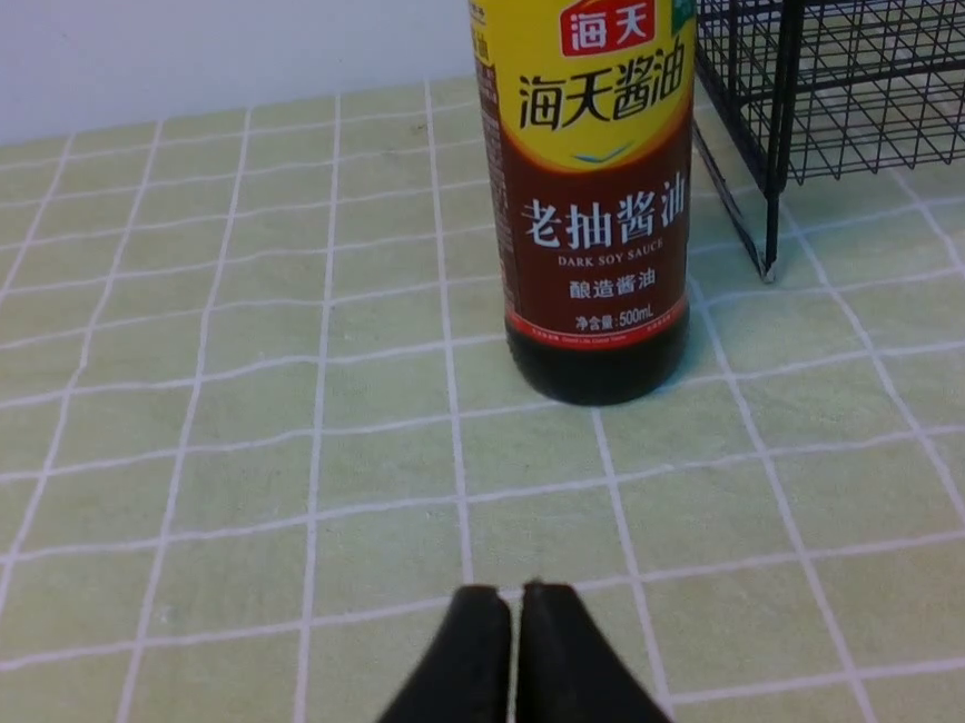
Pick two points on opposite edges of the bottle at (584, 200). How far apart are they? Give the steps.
Physical size ≈ 5.8 cm
Opposite edges: (493, 200), (688, 200)
Size in the image = 688 − 493 = 195 px
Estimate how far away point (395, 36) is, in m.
0.538
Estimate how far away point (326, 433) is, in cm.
34.8
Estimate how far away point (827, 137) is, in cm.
45.1
